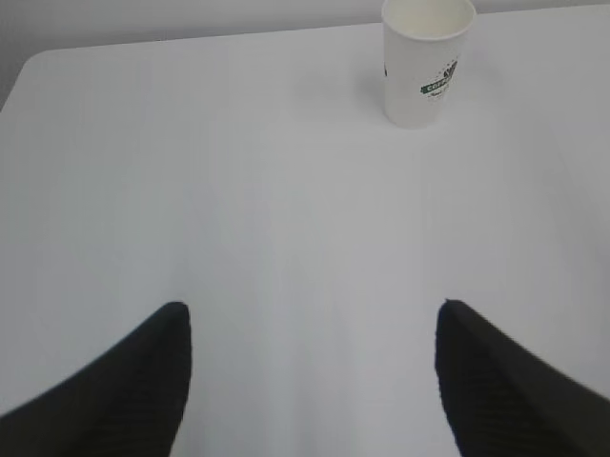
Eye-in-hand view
The surface at (553,156) is how far from the surface at (340,173) (cm)?
21.2 cm
Estimate, in the real 3D scene, the distance from the surface at (545,435) to the surface at (5,297). [cm]
44.3 cm
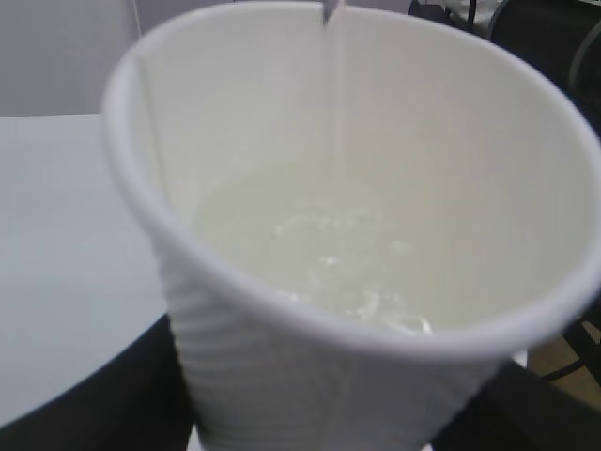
The surface at (26,279) is how far from the surface at (151,297) (cm)?
9.9 cm
Estimate, in the real 3D scene, the distance from the surface at (23,347) to the surface at (54,360). [cm]
2.7 cm
